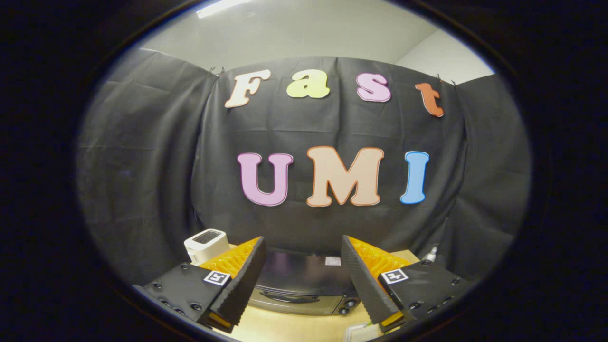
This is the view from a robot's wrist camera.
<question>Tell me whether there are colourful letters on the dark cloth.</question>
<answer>Yes, there are colourful letters on the dark cloth.</answer>
<question>Which of the point at (395, 115) and the small pale label at (332, 261) is at the greater distance from the camera?</question>
<answer>point at (395, 115)</answer>
<question>How far into the scene is the toaster oven at (304, 283), counting from the camera? Answer in mm. Leave out the unit.</question>
<answer>320</answer>
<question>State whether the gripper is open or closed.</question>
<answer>The gripper is open, with a wide gap between its two fingers.</answer>
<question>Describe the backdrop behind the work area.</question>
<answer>The work area is backed by black cloth hanging like a curtain.</answer>
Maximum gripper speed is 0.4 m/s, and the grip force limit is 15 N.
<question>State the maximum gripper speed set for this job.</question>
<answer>The maximum gripper speed is 0.4 m/s.</answer>
